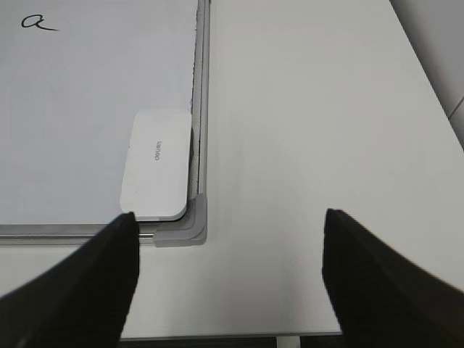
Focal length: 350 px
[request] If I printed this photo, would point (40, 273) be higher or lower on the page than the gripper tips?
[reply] lower
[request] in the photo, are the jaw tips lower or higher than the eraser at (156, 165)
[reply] lower
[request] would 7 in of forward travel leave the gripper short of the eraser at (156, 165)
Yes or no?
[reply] yes
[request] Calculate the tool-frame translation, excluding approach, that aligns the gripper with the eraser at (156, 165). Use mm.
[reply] left by 67 mm, then down by 72 mm
